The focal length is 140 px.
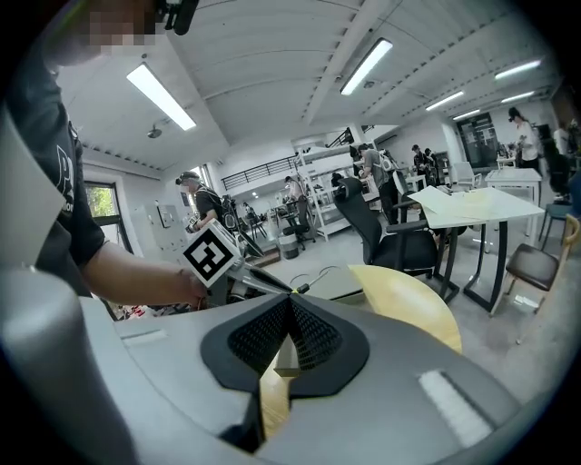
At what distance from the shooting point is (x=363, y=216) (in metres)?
1.076

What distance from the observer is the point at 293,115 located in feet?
8.601

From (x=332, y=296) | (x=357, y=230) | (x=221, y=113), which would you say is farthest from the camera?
(x=221, y=113)

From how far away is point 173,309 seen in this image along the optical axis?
150.0 centimetres

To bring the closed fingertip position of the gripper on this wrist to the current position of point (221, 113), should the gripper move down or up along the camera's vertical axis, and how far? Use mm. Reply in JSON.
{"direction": "up", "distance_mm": 2055}

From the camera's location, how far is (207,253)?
0.165 metres

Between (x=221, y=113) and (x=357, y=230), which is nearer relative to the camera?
(x=357, y=230)

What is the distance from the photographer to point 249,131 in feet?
8.854

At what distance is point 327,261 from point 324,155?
2.314 meters

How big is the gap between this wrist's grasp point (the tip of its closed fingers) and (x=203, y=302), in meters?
0.173

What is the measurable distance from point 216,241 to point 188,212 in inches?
179.90

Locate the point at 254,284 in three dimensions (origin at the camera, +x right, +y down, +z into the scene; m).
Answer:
(-0.054, 0.085, 0.194)

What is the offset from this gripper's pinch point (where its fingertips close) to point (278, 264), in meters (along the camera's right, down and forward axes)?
(-0.231, 0.641, 2.467)

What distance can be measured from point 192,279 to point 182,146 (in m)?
3.395

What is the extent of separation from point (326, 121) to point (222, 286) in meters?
4.159

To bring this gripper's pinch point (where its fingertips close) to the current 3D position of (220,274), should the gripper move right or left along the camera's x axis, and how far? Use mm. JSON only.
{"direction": "left", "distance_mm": 87}

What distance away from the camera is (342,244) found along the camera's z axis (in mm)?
2465

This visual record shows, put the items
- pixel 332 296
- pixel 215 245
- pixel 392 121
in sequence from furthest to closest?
pixel 392 121 → pixel 332 296 → pixel 215 245

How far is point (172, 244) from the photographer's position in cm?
221.8

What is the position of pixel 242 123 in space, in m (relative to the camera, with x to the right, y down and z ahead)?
(-0.982, -2.171, 2.330)

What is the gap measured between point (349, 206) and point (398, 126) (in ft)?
18.792

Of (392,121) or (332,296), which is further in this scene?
(392,121)

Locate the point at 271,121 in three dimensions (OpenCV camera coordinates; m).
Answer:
(-0.420, -2.407, 2.603)

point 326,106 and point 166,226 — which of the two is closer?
point 166,226

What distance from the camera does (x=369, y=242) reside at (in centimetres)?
94.1

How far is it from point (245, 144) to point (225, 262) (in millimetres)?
3451

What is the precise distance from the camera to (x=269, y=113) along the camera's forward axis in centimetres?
232.0
